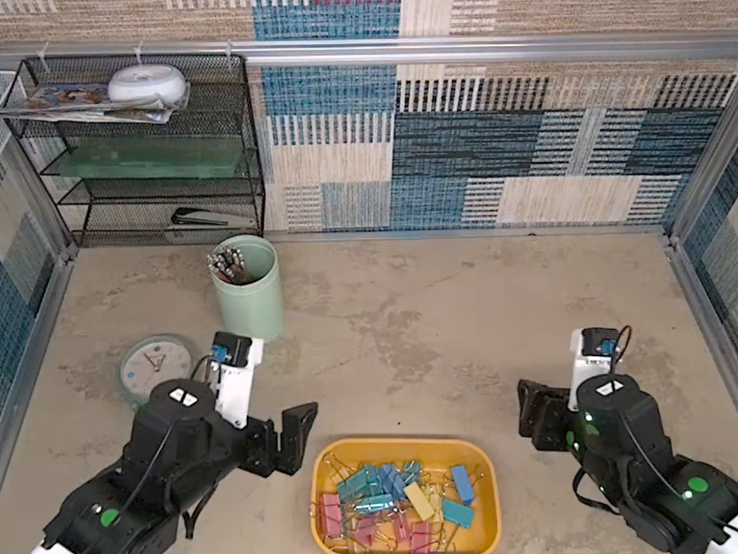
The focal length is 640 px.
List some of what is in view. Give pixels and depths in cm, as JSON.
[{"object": "pink binder clip", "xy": [332, 511], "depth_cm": 86.6}, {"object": "pens in cup", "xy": [227, 264], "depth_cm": 95.5}]
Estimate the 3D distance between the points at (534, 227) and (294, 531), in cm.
74.4
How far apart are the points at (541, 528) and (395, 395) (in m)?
0.283
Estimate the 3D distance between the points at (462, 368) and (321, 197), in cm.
41.5
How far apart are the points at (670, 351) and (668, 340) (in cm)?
2.4
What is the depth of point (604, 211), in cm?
124.8
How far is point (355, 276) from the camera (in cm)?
116.8
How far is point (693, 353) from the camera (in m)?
1.066
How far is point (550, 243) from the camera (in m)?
1.227
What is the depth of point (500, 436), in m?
0.972
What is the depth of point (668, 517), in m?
0.552
